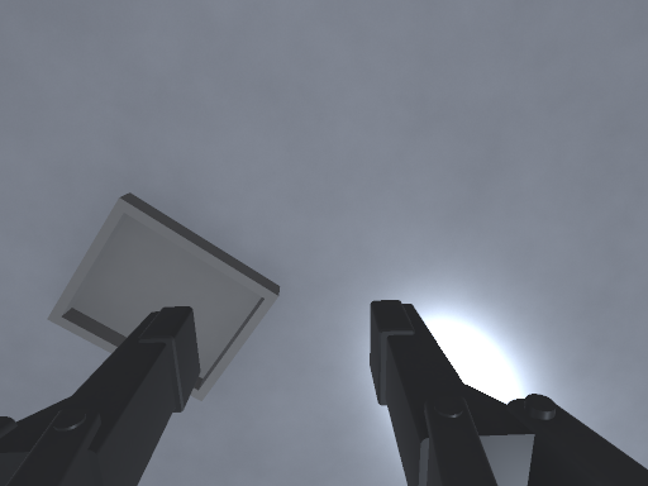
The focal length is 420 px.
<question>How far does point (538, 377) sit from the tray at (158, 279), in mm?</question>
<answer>Around 277 mm.</answer>
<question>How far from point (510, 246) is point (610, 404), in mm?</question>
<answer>Around 159 mm.</answer>
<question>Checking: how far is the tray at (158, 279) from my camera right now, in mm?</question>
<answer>270 mm.</answer>
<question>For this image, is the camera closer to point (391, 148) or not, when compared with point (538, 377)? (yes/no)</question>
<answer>yes</answer>
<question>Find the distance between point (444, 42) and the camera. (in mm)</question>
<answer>Depth: 242 mm.</answer>
